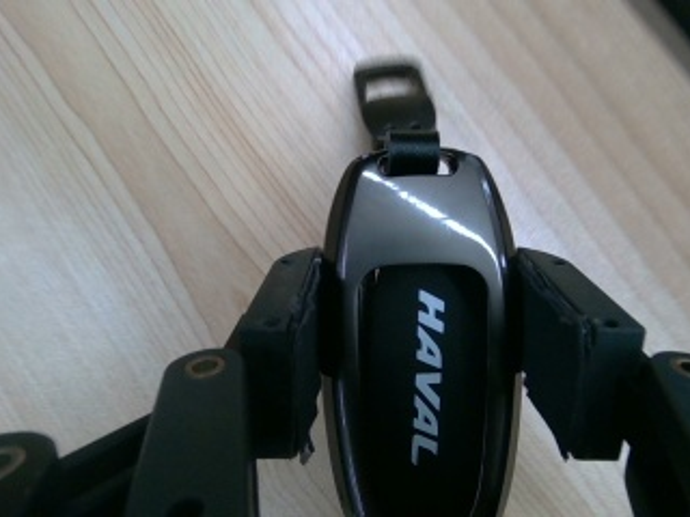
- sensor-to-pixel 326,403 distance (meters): 0.093
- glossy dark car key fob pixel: 419,324
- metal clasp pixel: 393,89
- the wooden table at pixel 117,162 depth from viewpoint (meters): 0.155
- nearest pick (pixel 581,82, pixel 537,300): pixel 537,300
